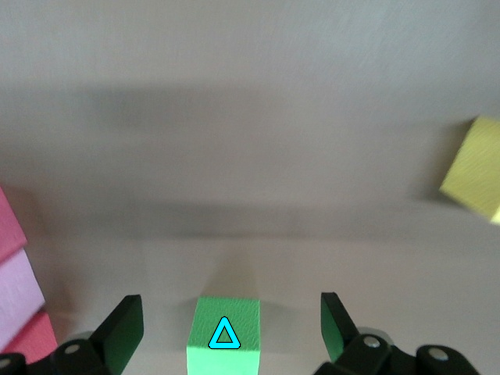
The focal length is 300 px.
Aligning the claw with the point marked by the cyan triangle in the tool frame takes 12 mm to the left and 74 mm down.
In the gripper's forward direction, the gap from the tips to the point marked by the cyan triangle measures 86 mm.
